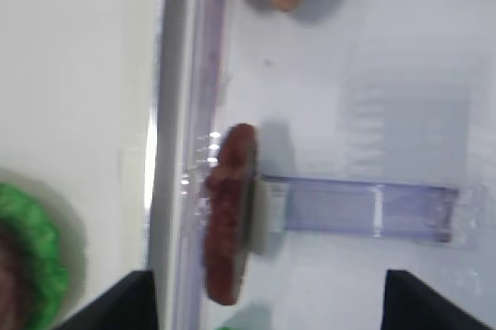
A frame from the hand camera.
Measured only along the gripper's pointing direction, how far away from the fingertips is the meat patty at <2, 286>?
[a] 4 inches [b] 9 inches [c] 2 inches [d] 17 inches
a
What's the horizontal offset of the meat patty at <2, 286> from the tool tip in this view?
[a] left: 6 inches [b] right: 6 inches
a
